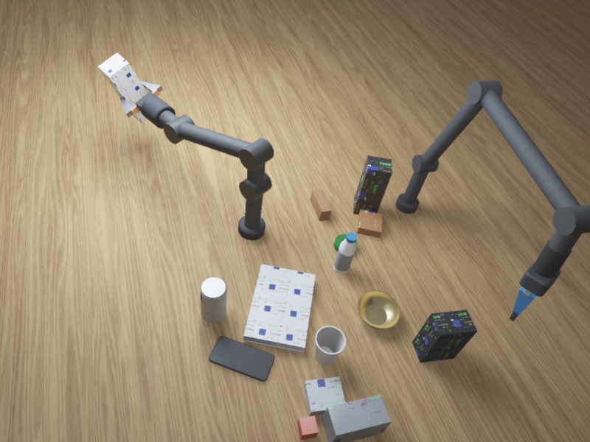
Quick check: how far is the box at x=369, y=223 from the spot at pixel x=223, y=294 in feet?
2
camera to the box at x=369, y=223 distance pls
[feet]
5
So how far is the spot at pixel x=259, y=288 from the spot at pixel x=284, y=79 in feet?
4
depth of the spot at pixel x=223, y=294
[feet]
4
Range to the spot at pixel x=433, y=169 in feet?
5
